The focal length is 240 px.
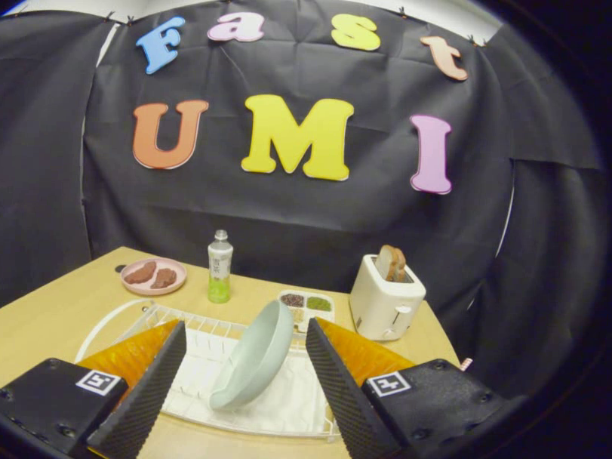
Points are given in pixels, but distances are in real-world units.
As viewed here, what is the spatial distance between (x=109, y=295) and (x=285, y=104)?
79.3cm

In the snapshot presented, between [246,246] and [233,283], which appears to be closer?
[233,283]

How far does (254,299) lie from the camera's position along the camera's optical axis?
2.004 feet

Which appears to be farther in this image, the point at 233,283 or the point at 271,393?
the point at 233,283

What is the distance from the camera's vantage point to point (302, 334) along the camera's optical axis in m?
0.42

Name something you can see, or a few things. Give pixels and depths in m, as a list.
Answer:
- white rack (210, 372): 0.323 m
- toaster (386, 297): 0.467 m
- small tray (306, 305): 0.611 m
- pink dish (154, 275): 0.584 m
- bottle (219, 267): 0.531 m
- table (64, 315): 0.306 m

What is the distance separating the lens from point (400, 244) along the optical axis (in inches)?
30.33

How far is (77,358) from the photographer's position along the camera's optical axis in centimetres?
21.9

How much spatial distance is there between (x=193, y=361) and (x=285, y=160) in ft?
2.08

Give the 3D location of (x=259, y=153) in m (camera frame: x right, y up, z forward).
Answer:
(-0.129, 0.261, 0.687)

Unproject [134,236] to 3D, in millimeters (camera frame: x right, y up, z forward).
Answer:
(-641, -32, 756)

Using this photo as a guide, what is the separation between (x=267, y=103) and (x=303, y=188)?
0.32 metres

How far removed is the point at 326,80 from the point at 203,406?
92.7cm

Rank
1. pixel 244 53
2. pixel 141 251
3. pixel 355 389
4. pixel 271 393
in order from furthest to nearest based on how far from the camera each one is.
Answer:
1. pixel 141 251
2. pixel 244 53
3. pixel 271 393
4. pixel 355 389

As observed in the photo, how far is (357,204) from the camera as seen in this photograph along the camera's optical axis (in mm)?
733

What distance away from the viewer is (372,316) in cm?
48.6

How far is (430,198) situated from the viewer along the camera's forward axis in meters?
0.72

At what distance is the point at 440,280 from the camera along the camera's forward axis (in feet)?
2.63
